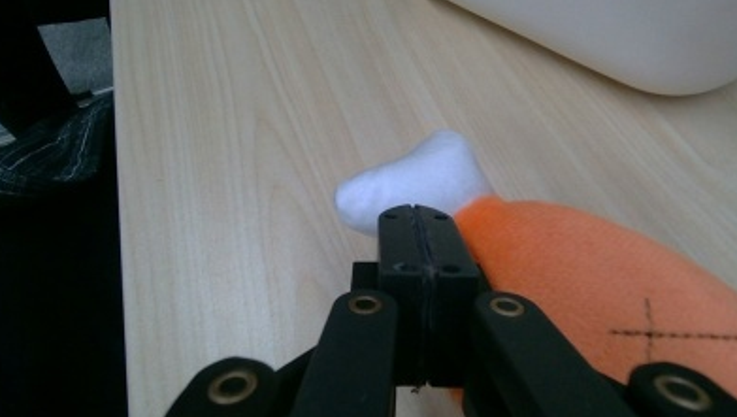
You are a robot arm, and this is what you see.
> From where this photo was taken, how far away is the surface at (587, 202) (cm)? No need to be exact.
about 15 centimetres
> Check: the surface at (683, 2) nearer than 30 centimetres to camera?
yep
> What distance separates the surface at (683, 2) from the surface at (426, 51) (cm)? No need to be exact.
about 10 centimetres
